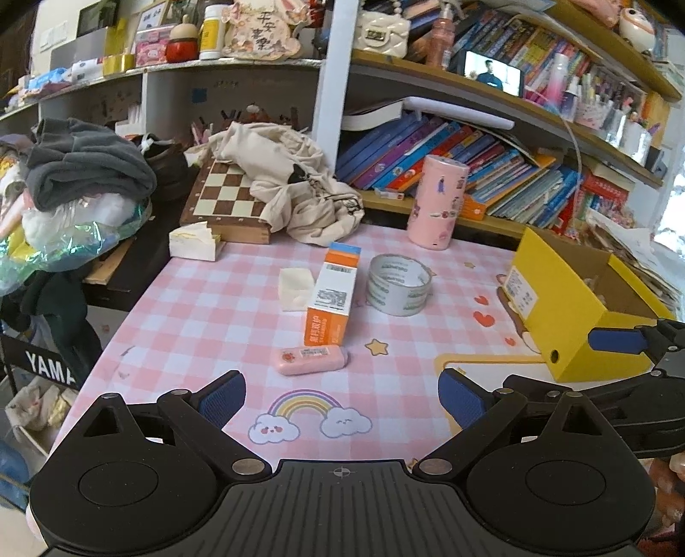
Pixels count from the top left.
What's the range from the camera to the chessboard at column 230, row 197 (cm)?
47.3 cm

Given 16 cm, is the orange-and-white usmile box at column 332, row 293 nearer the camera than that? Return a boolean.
False

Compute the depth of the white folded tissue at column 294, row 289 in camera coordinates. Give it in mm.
367 mm

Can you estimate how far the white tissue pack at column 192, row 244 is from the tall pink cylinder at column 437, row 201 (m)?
0.402 m

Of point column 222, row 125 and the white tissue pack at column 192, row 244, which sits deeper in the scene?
Point column 222, row 125

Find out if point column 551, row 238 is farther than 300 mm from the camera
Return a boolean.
True

